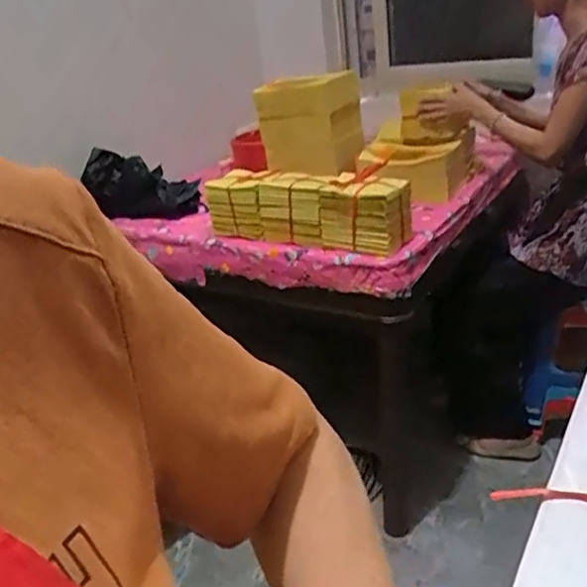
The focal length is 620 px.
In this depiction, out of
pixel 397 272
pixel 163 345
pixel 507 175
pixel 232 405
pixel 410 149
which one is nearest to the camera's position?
pixel 163 345

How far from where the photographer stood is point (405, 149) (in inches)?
69.81

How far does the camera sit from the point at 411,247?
1413mm

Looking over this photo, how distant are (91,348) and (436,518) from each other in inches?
68.22

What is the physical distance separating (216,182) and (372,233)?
1.534 feet

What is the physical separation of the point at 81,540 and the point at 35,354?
0.059 metres

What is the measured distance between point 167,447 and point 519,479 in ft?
6.354

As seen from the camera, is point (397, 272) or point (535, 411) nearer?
point (397, 272)

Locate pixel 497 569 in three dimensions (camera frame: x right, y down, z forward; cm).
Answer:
(52.2, 70.7, 158.8)

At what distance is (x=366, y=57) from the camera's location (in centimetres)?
245.2

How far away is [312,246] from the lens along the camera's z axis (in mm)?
1432

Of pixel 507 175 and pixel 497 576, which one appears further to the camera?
pixel 507 175

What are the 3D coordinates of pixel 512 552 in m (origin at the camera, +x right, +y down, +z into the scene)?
(0.568, 0.674, 1.612)

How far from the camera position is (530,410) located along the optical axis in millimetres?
2040

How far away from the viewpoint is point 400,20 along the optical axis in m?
2.410

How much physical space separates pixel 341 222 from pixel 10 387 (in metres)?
1.221

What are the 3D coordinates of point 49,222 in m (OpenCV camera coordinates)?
(-0.082, -0.024, 0.209)

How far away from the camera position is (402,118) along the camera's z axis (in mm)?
1850

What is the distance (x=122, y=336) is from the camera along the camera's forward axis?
0.229m

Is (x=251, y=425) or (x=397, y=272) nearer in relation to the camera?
(x=251, y=425)

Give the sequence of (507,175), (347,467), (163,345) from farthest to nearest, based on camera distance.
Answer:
(507,175)
(347,467)
(163,345)

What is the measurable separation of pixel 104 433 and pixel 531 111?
5.980 ft

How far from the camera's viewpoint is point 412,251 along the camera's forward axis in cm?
140.7
